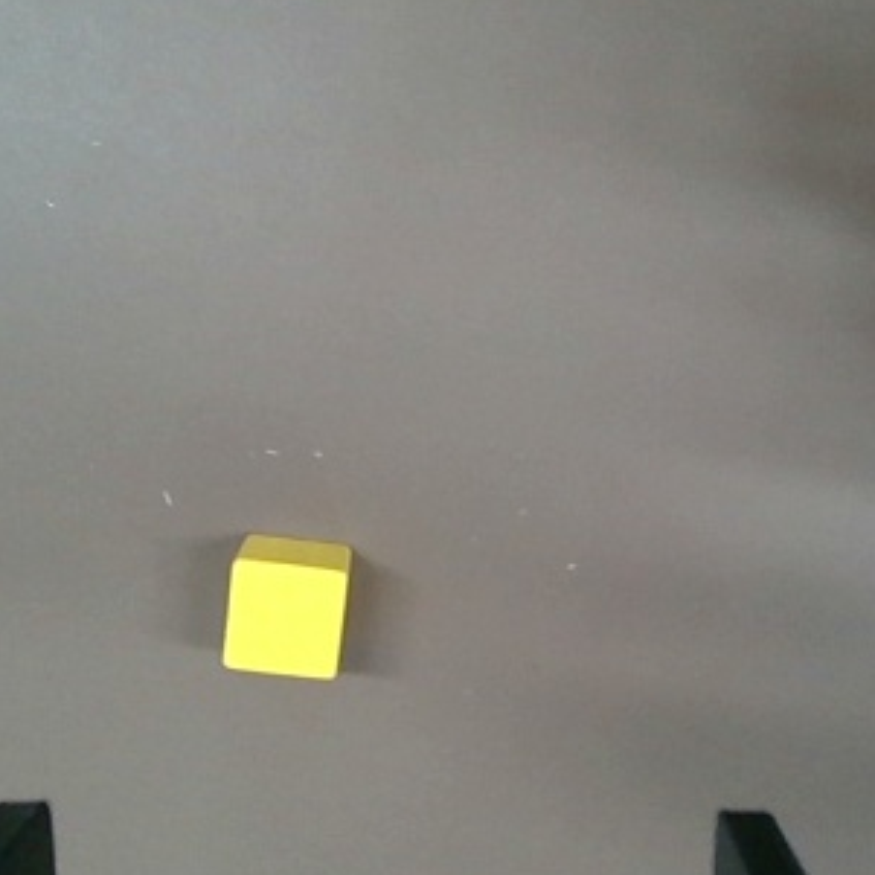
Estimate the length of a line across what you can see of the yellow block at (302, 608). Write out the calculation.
True size ≈ 4.8 cm
Edges: (231, 600), (344, 613)
Size in pixels = √((344 - 231)² + (613 - 600)²) = 114 px
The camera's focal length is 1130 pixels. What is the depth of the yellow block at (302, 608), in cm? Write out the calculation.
Distance from the camera = focal length × true size / size in pixels = 1130 × 4.8 / 114 = 47.6 cm
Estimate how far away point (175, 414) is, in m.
0.527
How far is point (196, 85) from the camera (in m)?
0.509
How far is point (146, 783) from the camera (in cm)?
54.9
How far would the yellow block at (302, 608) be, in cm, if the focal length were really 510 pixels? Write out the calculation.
Distance from the camera = focal length × true size / size in pixels = 510 × 4.8 / 114 = 21.5 cm
